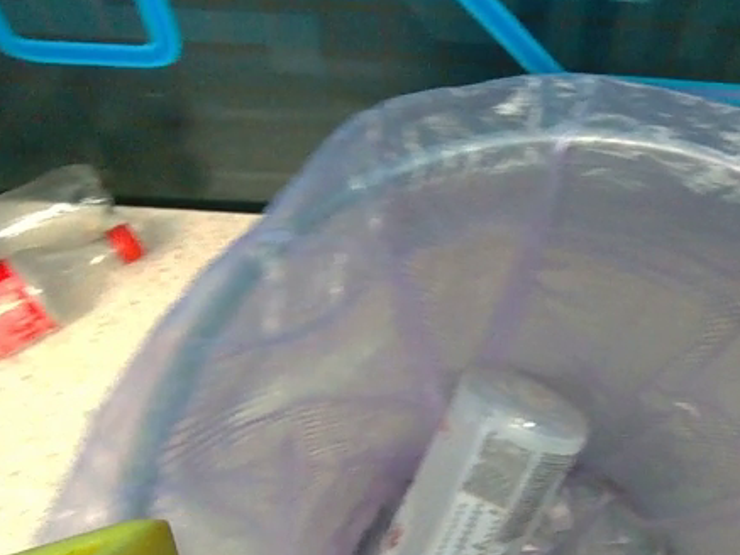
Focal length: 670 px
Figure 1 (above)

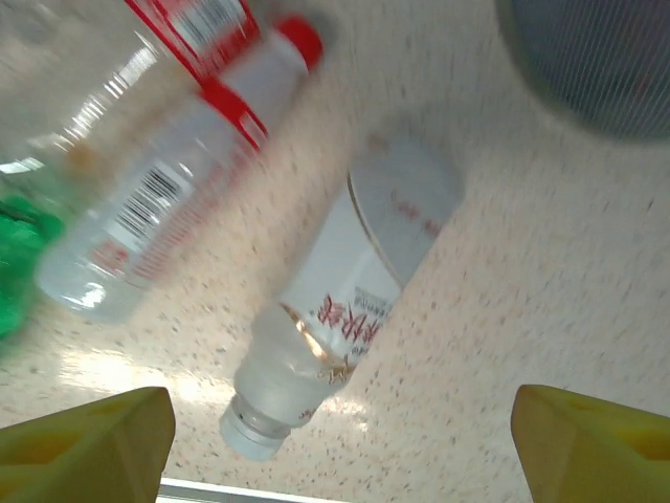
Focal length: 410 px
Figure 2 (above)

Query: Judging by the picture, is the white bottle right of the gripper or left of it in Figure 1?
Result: Right.
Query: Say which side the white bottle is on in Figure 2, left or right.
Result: Left.
